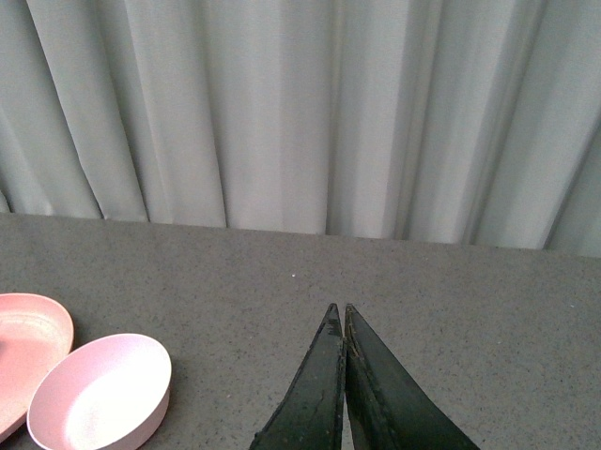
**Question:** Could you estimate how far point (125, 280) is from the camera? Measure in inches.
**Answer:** 21.1 inches.

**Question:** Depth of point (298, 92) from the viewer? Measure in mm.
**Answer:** 512 millimetres.

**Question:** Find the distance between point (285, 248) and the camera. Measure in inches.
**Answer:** 23.5 inches.

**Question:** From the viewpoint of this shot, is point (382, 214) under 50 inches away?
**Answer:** Yes.

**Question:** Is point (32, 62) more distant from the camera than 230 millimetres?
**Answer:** Yes.

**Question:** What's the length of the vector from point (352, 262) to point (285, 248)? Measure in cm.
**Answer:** 10.9 centimetres.

